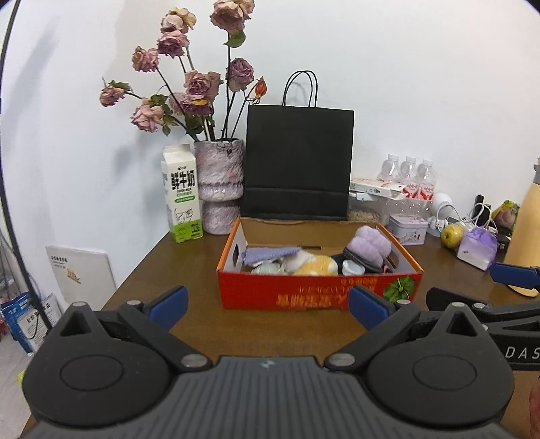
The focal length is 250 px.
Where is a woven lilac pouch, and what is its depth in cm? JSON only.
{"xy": [255, 255], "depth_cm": 47.3}
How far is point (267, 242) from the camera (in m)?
0.592
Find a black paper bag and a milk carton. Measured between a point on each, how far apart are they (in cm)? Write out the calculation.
Black paper bag: pixel (299, 150), depth ≈ 57.6 cm
Milk carton: pixel (179, 170), depth ≈ 55.3 cm
Difference in the image plane ≈ 28.5 cm
Depth difference = 57.6 − 55.3 = 2.3 cm
Distance = √(difference in the image plane² + depth difference²) = √(28.5² + 2.3²) = 28.6 cm
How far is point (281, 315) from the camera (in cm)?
37.6
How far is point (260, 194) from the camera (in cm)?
61.8
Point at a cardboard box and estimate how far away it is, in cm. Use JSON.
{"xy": [242, 290], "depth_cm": 36.9}
